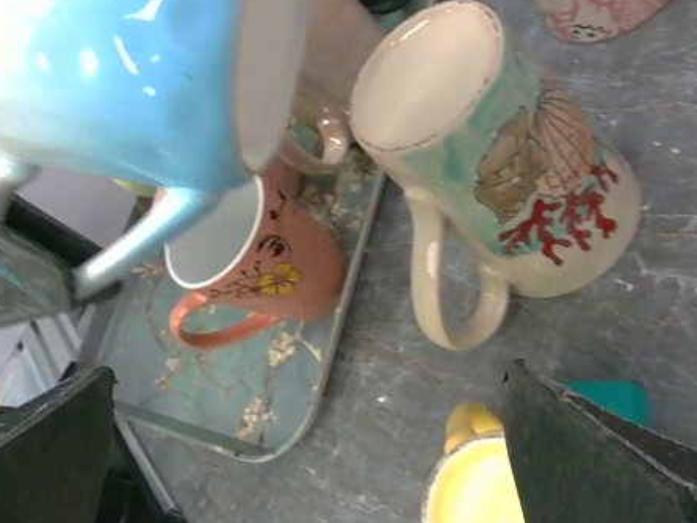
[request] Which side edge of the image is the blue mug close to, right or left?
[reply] Left
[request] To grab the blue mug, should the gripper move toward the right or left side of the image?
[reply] Left
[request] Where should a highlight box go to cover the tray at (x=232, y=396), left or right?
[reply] Left
